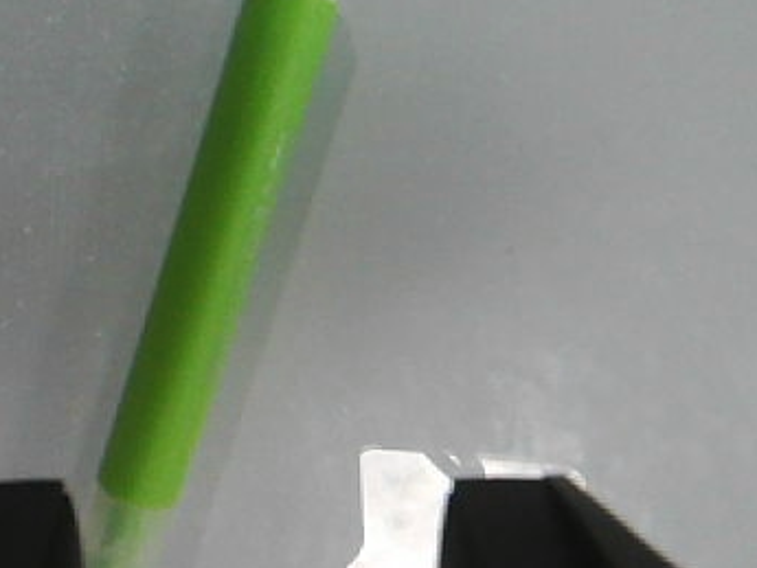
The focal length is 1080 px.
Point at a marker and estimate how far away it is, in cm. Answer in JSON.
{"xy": [288, 14], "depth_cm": 17.8}
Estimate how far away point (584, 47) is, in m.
0.192
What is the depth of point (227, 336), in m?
0.196
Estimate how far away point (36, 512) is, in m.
0.104
